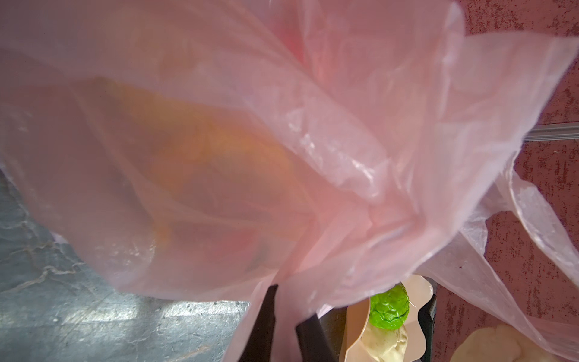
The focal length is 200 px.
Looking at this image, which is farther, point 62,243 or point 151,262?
point 151,262

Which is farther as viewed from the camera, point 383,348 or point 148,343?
point 383,348

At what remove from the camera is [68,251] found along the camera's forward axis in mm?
128

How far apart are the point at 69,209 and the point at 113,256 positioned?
0.130 ft

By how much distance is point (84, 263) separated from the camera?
133mm

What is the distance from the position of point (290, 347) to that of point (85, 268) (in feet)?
0.49

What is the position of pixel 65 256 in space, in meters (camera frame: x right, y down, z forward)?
(-0.139, 0.045, 0.127)

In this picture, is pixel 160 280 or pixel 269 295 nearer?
pixel 269 295

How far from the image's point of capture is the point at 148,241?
16.0 centimetres

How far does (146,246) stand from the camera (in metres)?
0.16

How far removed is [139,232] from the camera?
15.6cm

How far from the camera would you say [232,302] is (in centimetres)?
19.9

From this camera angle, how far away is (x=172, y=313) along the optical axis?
0.17 m

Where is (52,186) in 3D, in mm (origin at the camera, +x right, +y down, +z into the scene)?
(-146, 4, 126)

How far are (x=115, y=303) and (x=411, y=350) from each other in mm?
451

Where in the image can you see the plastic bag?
(313, 125)

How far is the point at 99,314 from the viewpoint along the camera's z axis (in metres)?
0.14

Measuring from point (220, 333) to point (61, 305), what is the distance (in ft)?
0.40
